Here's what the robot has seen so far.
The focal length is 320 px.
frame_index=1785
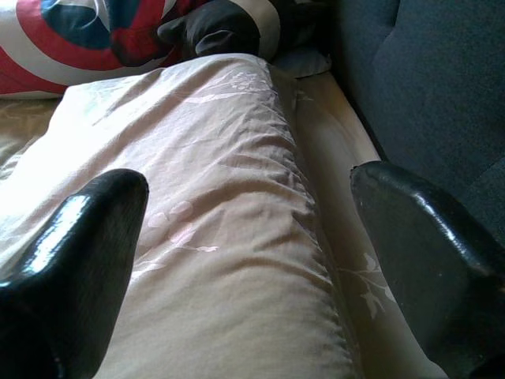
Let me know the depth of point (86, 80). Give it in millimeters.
It's about 647 mm away.
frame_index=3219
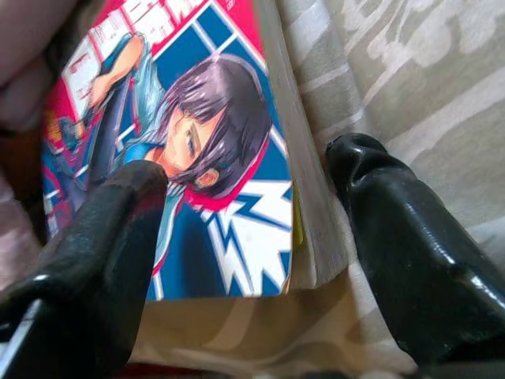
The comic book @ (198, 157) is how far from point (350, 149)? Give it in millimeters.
55 mm
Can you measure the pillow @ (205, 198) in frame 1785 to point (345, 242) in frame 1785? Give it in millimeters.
Approximately 192 mm.
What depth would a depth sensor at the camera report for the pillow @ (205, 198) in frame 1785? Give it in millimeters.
The depth is 272 mm.
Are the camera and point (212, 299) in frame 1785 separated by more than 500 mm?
no
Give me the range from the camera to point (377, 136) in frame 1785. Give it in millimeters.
That's 475 mm.
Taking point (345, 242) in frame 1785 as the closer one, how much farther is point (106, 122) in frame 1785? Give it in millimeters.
Estimated 58 mm.
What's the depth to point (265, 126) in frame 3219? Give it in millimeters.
I'd say 97 mm.
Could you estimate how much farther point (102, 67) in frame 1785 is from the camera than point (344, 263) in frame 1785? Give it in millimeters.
Just about 276 mm.
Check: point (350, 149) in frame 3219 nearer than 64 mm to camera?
no
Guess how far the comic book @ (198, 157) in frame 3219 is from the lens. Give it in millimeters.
116 mm from the camera.
